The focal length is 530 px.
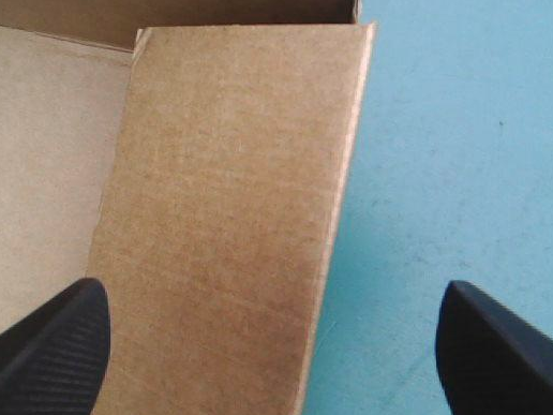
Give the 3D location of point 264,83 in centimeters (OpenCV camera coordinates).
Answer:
(-0.4, -4.0, 16.7)

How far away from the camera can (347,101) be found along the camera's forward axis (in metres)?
0.150

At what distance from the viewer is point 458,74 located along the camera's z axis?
25.6 cm

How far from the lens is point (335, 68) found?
15.3 centimetres

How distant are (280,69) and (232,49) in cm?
2.2

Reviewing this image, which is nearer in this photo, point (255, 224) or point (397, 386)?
point (255, 224)

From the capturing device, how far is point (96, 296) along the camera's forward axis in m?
0.113

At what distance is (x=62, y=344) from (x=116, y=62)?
7.74 inches

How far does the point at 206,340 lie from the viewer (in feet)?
0.558

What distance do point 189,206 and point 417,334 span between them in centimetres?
14.0

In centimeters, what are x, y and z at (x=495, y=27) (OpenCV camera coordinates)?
(10.6, -8.7, 25.5)

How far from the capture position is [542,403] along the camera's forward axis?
3.26 inches

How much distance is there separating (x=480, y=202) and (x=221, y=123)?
144 millimetres

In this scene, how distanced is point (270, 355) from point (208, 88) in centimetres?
9.0

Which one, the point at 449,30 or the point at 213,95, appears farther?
the point at 449,30

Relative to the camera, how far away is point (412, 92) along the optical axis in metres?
0.258

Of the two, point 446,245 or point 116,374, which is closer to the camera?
point 116,374

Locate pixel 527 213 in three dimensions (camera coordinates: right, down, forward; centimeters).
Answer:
(11.9, 0.3, 25.6)

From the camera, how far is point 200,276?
0.174 meters

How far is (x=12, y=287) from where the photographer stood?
0.261m

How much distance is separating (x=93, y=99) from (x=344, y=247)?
14.5 centimetres
